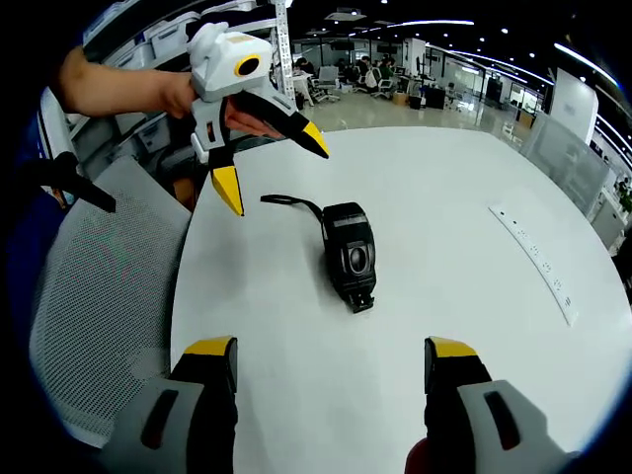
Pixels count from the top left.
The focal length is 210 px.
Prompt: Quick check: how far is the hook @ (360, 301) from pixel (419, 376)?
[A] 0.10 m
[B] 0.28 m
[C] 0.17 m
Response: [A]

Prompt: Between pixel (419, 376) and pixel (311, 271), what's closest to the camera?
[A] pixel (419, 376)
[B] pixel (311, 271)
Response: [A]

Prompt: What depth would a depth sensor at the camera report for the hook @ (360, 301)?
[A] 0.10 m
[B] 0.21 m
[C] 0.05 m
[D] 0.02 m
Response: [B]

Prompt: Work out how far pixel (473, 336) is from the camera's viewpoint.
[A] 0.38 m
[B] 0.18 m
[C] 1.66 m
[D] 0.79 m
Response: [B]

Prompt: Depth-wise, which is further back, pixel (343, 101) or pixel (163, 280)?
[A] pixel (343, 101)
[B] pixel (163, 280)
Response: [A]

